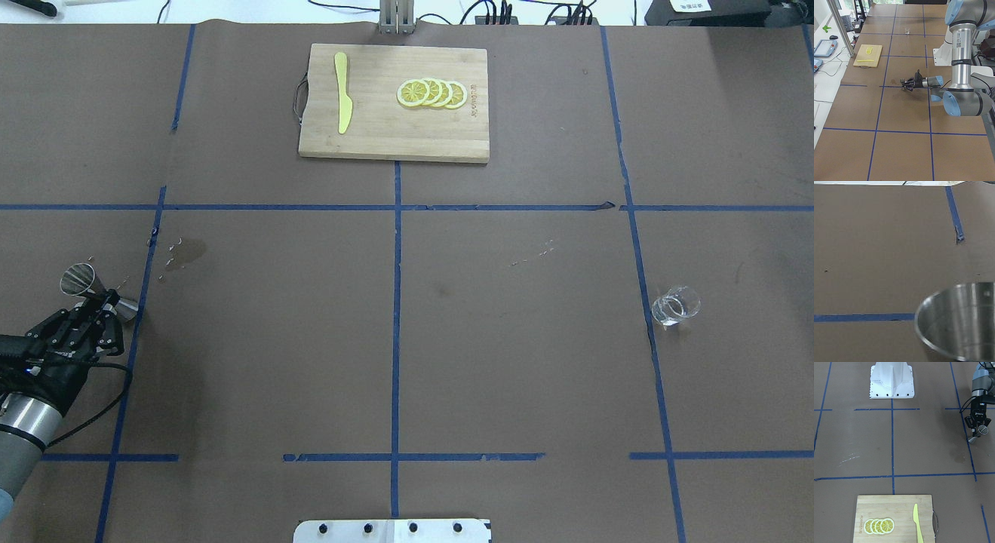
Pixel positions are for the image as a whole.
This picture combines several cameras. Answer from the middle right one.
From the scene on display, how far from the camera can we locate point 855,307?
1.159 feet

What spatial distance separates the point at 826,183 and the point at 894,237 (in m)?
0.655

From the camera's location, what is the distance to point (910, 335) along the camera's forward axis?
0.314 m

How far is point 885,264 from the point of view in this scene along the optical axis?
1.388ft

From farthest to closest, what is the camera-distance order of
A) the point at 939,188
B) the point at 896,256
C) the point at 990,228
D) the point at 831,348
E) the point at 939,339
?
the point at 939,188 → the point at 990,228 → the point at 896,256 → the point at 831,348 → the point at 939,339

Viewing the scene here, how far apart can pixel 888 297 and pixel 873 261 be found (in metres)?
0.079

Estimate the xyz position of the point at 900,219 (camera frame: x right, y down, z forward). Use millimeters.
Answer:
(-5, -73, 543)

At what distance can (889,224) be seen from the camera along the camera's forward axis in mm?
527

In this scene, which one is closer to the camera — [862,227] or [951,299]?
[951,299]

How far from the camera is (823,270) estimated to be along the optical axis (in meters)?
0.413

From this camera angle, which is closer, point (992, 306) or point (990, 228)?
point (992, 306)

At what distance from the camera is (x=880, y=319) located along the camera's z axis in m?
0.335

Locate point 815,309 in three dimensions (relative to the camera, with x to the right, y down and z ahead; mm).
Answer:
(-75, 32, 351)

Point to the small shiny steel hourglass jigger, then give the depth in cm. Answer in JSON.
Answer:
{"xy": [993, 339], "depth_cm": 19.2}

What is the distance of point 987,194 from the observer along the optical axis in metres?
0.640

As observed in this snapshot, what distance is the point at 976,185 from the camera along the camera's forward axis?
26.75 inches

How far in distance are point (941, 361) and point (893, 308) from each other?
19.1 cm

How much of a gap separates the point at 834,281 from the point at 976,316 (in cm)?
22.5
